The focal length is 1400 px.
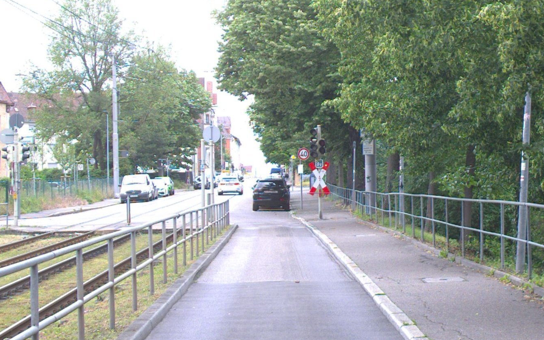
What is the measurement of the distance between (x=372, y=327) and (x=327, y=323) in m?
0.58

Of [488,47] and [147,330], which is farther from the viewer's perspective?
[488,47]

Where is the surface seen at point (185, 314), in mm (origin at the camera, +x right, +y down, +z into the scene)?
(-959, 1589, 15445)

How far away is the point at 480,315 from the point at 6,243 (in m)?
32.1

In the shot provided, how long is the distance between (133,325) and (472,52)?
13.9ft

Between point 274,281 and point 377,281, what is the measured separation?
205 cm

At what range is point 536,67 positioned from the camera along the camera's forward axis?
12013mm

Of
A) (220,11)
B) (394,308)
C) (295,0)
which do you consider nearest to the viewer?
(394,308)

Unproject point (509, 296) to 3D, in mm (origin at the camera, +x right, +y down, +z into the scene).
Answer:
(2667, 1419, 15707)

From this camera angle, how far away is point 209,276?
2090 centimetres

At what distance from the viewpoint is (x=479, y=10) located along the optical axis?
1447 centimetres

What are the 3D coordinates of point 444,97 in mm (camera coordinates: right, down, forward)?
(2726, -1142, 22134)

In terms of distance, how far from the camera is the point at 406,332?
13230 mm

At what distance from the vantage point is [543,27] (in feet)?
38.5

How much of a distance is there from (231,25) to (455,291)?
49727 mm

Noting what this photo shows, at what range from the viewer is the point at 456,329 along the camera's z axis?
12840 millimetres

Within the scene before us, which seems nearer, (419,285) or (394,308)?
(394,308)

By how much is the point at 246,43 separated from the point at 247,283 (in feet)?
127

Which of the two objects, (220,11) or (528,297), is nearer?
(528,297)

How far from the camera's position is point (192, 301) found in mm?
17172

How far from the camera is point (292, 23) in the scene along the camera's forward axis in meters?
42.1

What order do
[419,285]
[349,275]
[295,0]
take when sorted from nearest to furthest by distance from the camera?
[419,285]
[349,275]
[295,0]

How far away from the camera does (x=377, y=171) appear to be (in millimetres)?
62222
